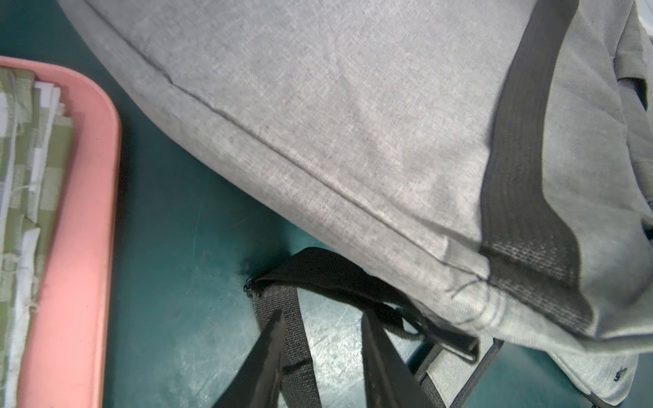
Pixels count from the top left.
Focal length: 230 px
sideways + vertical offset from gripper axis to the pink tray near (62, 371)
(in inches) left: 5.8 inches and down: 2.0 inches
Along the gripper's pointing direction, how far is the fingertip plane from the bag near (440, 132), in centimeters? 4.8 centimeters
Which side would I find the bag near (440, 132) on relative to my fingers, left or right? right
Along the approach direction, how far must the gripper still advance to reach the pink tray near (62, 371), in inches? 0.5 inches
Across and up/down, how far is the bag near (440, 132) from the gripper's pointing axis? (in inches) right: 2.2 inches and up: 2.6 inches
